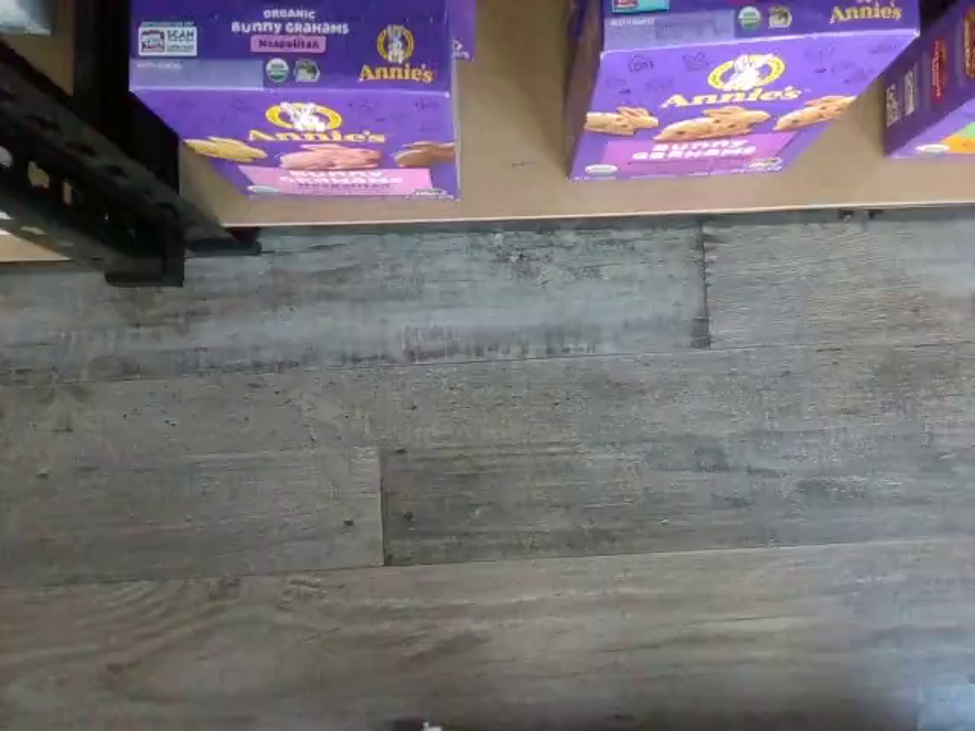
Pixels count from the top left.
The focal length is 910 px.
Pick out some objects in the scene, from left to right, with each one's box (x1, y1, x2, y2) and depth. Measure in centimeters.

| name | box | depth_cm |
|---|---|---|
| black metal shelf rack | [0, 0, 257, 286] | 49.1 |
| purple cracker box | [129, 0, 459, 200] | 40.1 |
| purple cracker box | [568, 0, 919, 180] | 43.7 |
| purple cracker box | [884, 2, 975, 157] | 53.3 |

